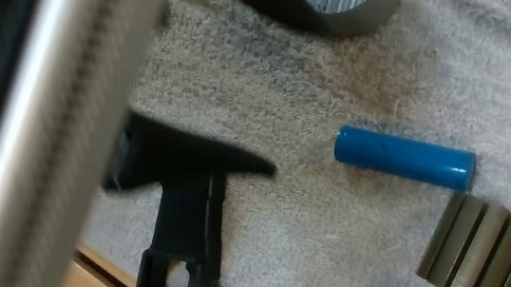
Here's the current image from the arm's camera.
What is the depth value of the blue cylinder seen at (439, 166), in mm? 288 millimeters
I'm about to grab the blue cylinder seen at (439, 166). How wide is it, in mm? 17 millimeters
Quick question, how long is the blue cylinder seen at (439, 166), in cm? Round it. 7 centimeters
